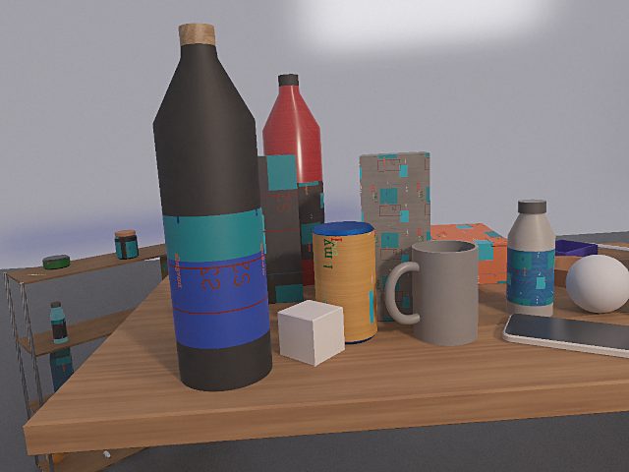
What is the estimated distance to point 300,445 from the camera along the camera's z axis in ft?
6.035

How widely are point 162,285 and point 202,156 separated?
44.5cm

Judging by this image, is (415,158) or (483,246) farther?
(483,246)

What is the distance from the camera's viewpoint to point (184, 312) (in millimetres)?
428

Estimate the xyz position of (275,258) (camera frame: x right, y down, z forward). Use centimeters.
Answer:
(-5.2, 2.9, 65.7)

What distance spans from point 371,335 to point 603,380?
0.699 ft

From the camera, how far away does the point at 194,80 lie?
40.2 centimetres

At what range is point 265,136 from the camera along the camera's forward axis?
2.376 feet

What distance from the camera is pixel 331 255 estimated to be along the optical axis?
50.1cm

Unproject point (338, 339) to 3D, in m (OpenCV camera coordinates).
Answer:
(0.024, 0.104, 0.496)

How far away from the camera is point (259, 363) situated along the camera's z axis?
448 mm

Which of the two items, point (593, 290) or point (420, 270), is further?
point (593, 290)

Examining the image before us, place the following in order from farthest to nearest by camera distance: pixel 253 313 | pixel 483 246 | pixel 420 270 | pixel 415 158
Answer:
1. pixel 483 246
2. pixel 415 158
3. pixel 420 270
4. pixel 253 313

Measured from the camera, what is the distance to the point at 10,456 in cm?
186.7

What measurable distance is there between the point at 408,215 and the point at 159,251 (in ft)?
5.019

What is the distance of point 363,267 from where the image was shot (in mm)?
505

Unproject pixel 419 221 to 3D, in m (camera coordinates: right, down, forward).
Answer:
(0.117, -0.016, 0.551)

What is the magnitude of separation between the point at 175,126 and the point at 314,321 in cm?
21.2

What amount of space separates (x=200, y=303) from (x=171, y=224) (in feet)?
0.232

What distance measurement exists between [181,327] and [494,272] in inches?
18.01

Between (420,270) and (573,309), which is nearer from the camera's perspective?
(420,270)

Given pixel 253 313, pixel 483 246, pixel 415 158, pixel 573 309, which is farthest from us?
pixel 483 246

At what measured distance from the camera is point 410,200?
1.799 feet
